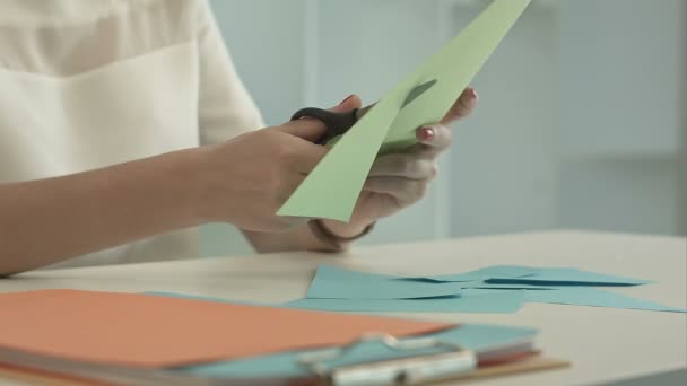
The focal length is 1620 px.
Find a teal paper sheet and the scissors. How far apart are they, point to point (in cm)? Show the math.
Teal paper sheet: at (362, 351), depth ≈ 96.3 cm
Scissors: at (350, 116), depth ≈ 143.4 cm
Gap across the image ≈ 16.2 cm
Depth gap = 143.4 − 96.3 = 47.1 cm
Total distance = √(gap across the image² + depth gap²) = √(16.2² + 47.1²) = 49.8 cm
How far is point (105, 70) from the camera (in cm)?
182.0
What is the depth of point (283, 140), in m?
1.390
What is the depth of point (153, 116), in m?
1.838
